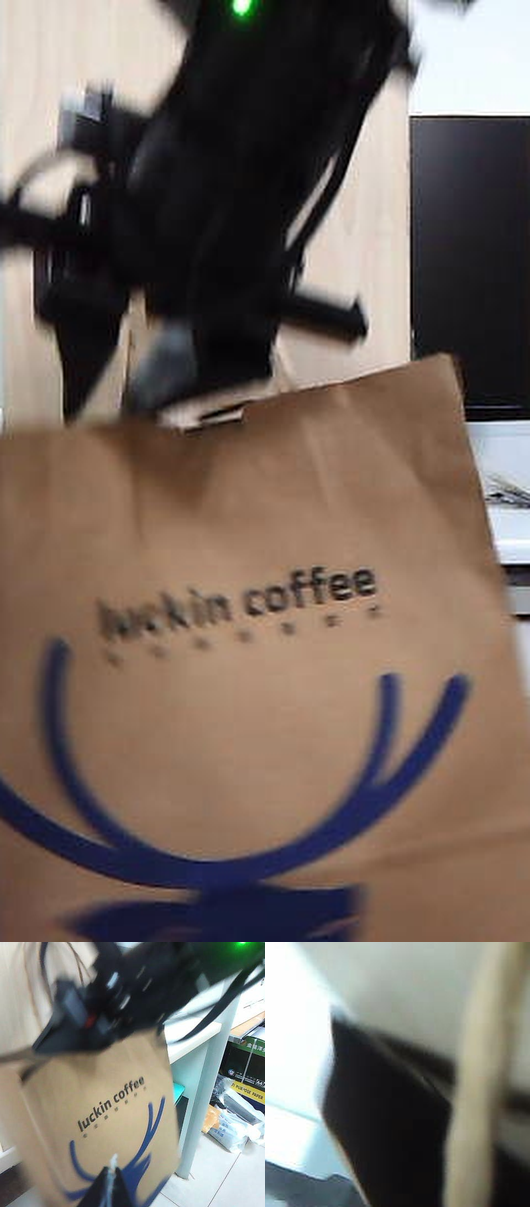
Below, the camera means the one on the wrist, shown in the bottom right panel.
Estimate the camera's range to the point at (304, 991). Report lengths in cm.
30.7
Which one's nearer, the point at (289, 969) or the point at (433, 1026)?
point at (433, 1026)
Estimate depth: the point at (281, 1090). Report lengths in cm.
29.1
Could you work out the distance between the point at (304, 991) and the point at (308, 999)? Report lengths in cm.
0.6
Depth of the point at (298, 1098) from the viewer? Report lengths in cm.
28.7
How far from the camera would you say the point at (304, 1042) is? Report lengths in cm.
29.6
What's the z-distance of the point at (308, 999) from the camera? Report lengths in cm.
30.4
